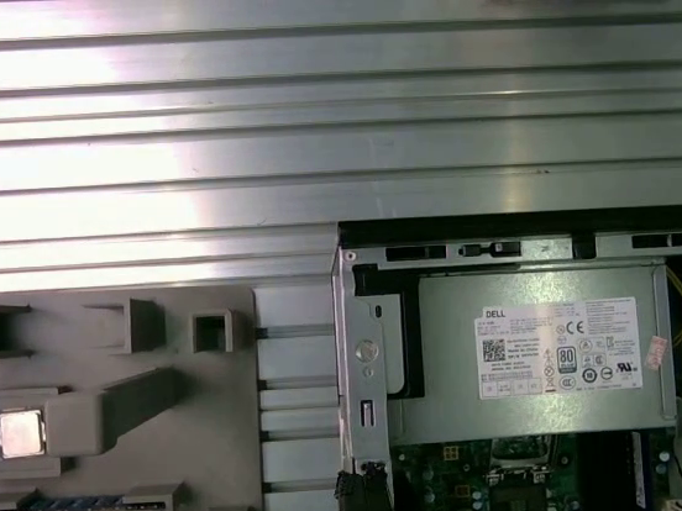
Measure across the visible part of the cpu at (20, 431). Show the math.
True size ~ 3.3 cm
Edge pixels: (19, 412), (23, 457)
Apparent size = sqrt((23 - 19)**2 + (457 - 412)**2) = 45 px
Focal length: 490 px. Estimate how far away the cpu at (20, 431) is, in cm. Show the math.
Distance = focal length * true size / apparent size = 490 * 3.3 / 45 = 35.9 cm
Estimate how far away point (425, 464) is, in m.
0.361
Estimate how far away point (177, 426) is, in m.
0.371
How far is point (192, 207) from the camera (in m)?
0.383
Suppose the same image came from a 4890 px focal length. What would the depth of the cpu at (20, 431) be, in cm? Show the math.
Distance = focal length * true size / apparent size = 4890 * 3.3 / 45 = 358.6 cm
